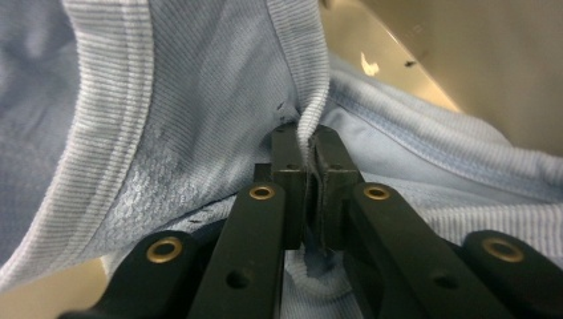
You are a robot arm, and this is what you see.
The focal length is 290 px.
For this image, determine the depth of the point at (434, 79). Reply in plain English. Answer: Looking through the camera, the point at (434, 79) is about 115 mm away.
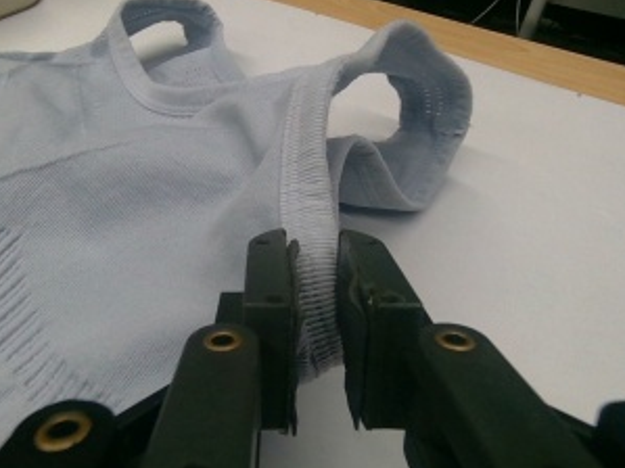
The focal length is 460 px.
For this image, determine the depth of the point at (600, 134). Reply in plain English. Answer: Looking through the camera, the point at (600, 134) is about 275 mm away.
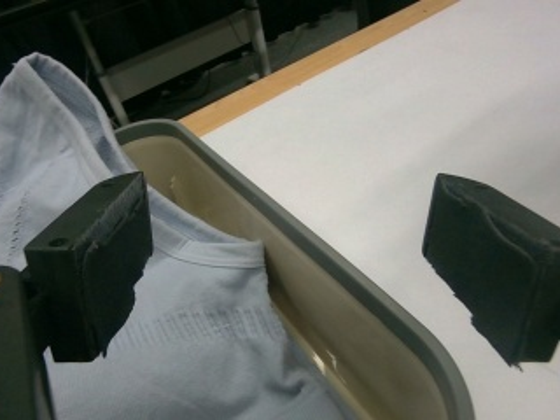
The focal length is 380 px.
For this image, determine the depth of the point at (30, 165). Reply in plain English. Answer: Looking through the camera, the point at (30, 165) is about 228 mm away.
